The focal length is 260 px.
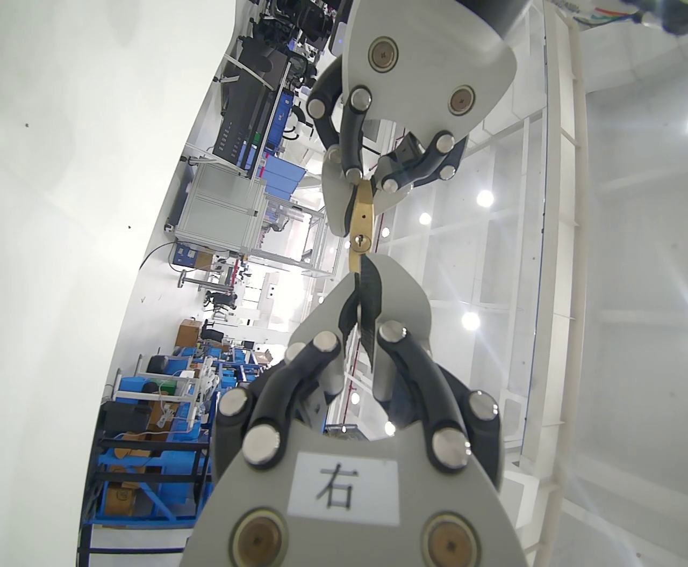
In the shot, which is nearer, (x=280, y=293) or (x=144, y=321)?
(x=144, y=321)

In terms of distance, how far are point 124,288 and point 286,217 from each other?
9.573 ft

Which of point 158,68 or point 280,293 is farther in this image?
point 280,293

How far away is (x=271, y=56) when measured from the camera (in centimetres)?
307.1

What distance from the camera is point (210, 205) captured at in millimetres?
2557

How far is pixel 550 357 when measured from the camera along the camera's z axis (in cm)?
281.0

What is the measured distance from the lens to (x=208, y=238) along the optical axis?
2536 mm

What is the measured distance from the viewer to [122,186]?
24.3 centimetres

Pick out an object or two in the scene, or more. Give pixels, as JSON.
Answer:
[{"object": "lock", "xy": [362, 225]}]

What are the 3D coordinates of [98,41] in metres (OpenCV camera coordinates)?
(-0.175, -0.156, 0.150)

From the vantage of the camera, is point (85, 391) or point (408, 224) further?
point (408, 224)

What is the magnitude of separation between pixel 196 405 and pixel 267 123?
9.031ft

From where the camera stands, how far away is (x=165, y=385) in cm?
272.1

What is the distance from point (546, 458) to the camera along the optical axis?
9.172 feet

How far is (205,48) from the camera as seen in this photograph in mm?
338

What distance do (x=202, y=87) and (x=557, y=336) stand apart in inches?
144.88

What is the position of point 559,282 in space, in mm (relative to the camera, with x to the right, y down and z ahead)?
(2338, 142, 2872)

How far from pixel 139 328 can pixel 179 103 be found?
295.5 centimetres
